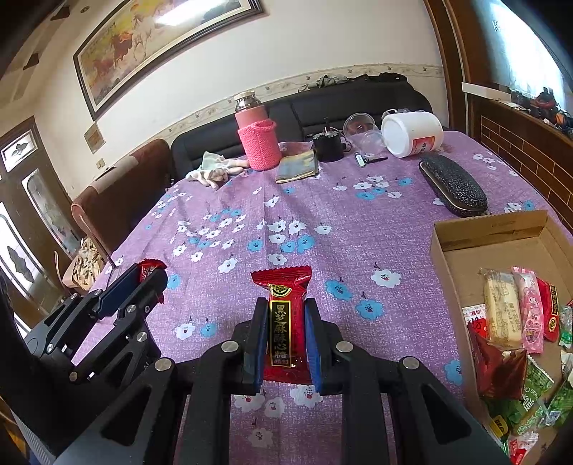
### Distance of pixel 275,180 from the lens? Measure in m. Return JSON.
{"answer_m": 0.418}

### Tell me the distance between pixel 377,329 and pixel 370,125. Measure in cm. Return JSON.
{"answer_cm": 40.3}

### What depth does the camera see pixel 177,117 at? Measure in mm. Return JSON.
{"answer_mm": 1422}

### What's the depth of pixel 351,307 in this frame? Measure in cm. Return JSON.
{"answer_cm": 17.2}

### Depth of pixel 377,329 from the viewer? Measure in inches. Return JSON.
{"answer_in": 6.1}

